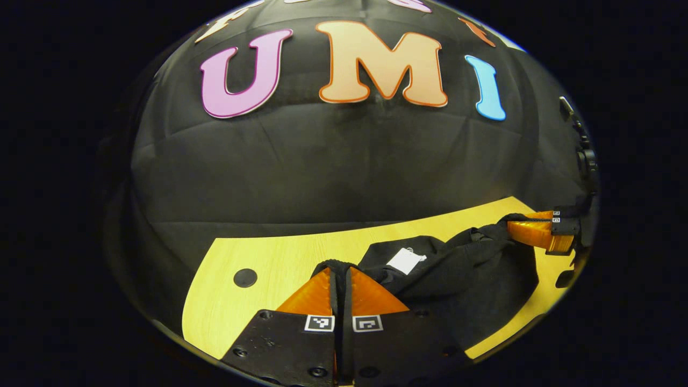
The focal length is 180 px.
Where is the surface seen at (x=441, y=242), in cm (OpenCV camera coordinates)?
(20.5, 11.3, 30.7)

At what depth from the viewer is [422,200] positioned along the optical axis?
462mm

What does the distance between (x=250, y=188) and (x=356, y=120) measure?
314 mm

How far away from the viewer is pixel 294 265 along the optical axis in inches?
11.00

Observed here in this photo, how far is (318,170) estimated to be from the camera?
38.5 cm

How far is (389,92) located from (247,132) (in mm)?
342

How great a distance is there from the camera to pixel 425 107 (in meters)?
0.335

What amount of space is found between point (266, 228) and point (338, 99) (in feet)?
1.353

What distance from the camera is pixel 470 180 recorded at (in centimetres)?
44.6

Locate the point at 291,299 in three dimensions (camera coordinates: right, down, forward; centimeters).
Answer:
(-3.2, 7.2, 8.2)

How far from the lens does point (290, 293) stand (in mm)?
220

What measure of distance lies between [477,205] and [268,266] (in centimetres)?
69.5

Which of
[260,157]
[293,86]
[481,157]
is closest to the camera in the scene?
[293,86]

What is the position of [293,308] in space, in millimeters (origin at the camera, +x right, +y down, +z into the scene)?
(-28, 72, 73)

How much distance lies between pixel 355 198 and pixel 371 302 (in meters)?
0.354

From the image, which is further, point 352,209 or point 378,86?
point 352,209

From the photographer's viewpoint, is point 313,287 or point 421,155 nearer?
point 313,287

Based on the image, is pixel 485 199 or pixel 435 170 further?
pixel 485 199

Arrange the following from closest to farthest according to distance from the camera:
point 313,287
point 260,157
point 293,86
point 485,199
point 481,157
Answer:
point 313,287, point 293,86, point 260,157, point 481,157, point 485,199

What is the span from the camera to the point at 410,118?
0.347m

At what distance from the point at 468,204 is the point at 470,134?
0.281m

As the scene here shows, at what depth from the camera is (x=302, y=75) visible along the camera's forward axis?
11.00 inches

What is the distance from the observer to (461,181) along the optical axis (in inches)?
17.56
